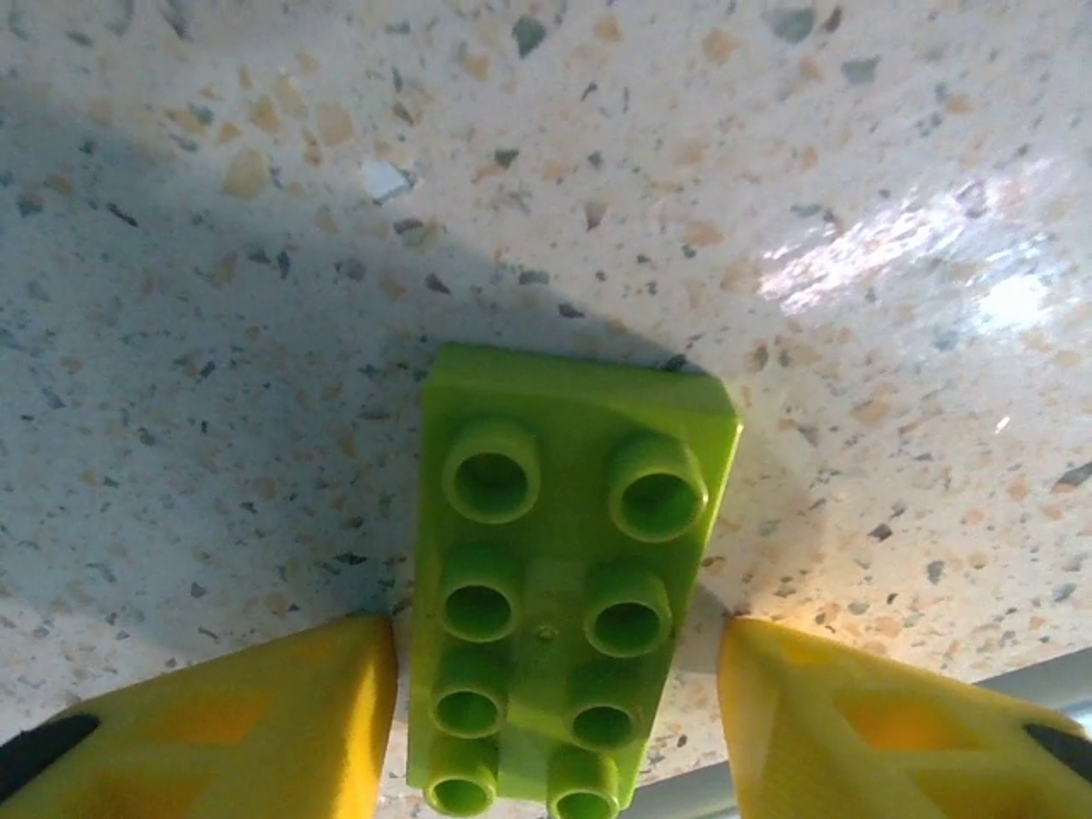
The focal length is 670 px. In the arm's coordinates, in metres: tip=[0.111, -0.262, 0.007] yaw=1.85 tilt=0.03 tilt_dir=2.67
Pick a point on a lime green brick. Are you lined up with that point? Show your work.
Lime green brick: pixel (574, 476)
Where the gripper would land: (554, 652)
Offset right in the image ≈ 0.002 m
Offset up in the image ≈ 0.036 m
Image right, in the arm's axes = (cos(yaw), sin(yaw)) = (cos(1.85), sin(1.85)) = (-0.276, 0.961)
Image up, in the arm's axes = (-sin(yaw), cos(yaw)) = (-0.961, -0.276)
Move = offset right × image right + offset up × image up = 0.002 × (-0.276, 0.961) + 0.036 × (-0.961, -0.276) = (-0.035, -0.008) m
Goal = tip + move = (0.111, -0.262) + (-0.035, -0.008) = (0.076, -0.270) m
Distance to move = √((-0.035)² + (-0.008)²) = 0.036 m
Lined up (within 0.02 m)? 0.036 ≥ 0.02, so no
